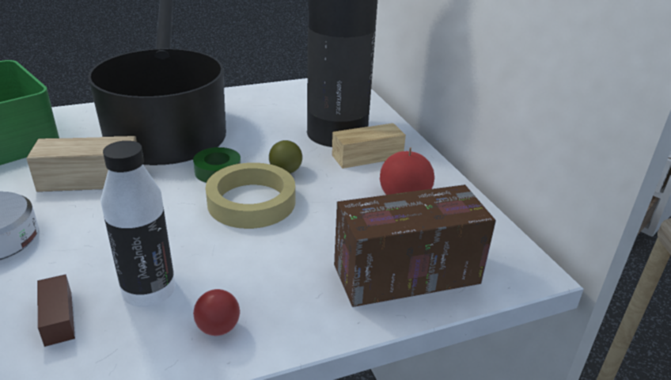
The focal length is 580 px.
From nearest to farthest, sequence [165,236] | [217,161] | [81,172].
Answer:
[165,236] → [81,172] → [217,161]

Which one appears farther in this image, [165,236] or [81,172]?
[81,172]

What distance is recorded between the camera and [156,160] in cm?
73.6

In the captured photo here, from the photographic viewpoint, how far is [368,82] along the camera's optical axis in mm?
766

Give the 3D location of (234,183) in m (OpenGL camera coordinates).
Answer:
(-0.122, 0.008, -0.698)

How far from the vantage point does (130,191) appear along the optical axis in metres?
0.47

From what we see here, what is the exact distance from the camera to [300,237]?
24.64 inches

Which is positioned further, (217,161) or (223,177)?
(217,161)

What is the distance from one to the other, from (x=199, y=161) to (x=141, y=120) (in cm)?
8.4

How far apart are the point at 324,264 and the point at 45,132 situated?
0.42 metres

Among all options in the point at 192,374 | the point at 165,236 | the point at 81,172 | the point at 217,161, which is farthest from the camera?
the point at 217,161

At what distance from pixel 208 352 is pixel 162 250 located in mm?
99

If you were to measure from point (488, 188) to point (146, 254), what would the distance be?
421 mm

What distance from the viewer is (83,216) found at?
0.64m

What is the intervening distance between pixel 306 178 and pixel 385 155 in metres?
0.11

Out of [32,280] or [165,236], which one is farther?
[32,280]

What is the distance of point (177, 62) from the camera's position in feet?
2.74

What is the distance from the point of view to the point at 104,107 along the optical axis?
2.335ft

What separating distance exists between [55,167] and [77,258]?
5.48 inches

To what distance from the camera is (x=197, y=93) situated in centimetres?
71.3

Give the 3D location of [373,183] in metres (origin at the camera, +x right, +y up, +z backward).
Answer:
(0.047, 0.008, -0.722)

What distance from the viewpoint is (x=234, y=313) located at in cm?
49.1

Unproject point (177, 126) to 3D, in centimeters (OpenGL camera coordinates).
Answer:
(-19.6, 7.9, -71.8)
